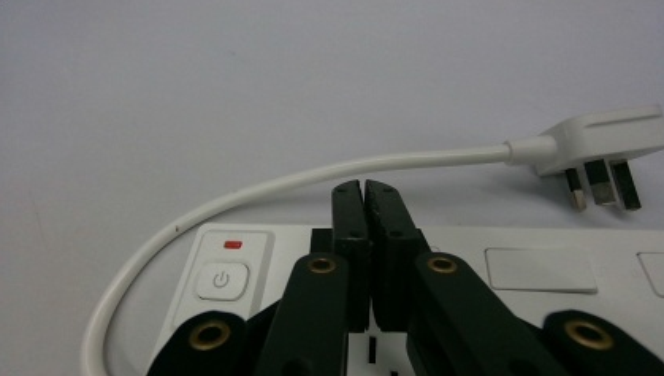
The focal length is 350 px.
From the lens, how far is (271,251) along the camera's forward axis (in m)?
0.124

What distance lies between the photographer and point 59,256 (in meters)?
0.167

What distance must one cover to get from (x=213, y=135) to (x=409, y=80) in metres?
0.122

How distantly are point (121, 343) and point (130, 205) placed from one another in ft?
0.236

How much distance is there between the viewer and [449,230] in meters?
0.118

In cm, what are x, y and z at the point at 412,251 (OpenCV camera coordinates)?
(1.7, 1.4, 7.4)

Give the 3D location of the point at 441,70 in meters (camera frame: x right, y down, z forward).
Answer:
(0.067, -0.071, 0.209)

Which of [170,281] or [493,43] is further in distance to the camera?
[493,43]

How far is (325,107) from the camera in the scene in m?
0.203

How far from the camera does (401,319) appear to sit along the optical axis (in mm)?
77

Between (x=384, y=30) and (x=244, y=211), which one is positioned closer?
(x=244, y=211)

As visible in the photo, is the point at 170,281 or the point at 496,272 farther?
the point at 170,281

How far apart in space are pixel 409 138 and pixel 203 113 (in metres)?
0.129

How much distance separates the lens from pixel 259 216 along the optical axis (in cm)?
16.2

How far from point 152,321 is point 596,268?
16.0 centimetres

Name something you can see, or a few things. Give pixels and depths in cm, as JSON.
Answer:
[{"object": "white plastic power strip", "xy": [542, 272], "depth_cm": 10.5}]

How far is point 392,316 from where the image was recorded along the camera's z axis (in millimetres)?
76

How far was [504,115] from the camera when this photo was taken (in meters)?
0.179
